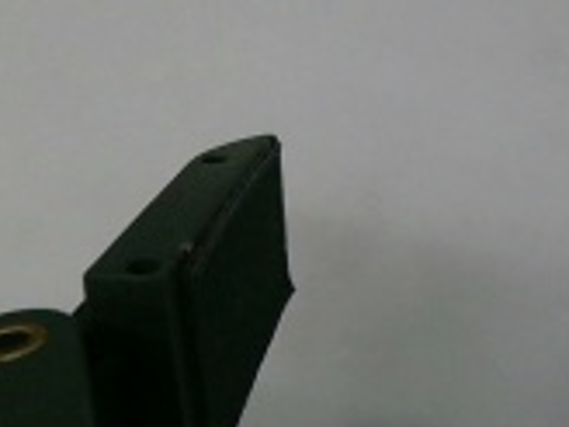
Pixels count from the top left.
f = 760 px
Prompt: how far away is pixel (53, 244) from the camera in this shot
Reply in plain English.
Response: Somewhere near 15 centimeters.

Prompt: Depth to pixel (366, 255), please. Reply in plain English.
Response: The depth is 13 centimeters.

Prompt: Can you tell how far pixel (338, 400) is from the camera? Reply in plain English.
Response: That's 12 centimeters.

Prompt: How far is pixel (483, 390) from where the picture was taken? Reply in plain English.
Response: I'd say 12 centimeters.

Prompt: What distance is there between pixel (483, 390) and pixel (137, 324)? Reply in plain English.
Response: Just about 7 centimeters.

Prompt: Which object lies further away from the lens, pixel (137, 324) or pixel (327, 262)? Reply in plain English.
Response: Pixel (327, 262) sits farther back.

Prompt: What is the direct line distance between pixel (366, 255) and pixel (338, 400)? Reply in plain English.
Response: The distance is about 3 centimeters.

